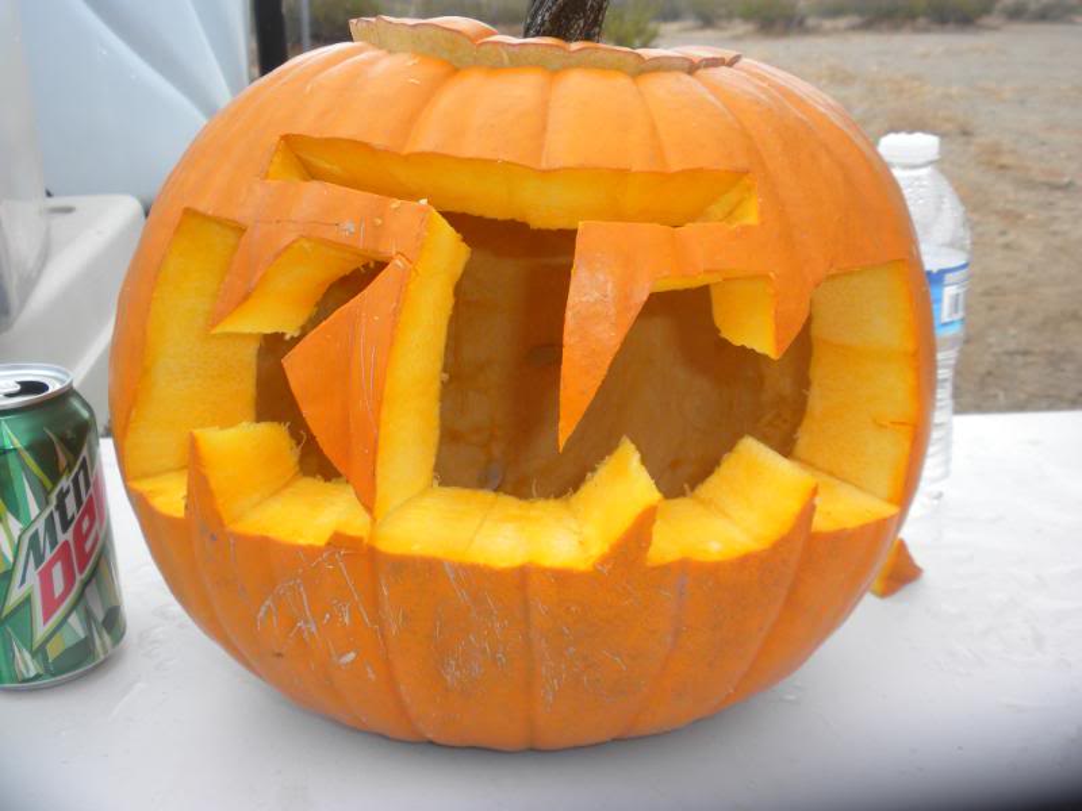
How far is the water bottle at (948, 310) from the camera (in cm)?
62.7
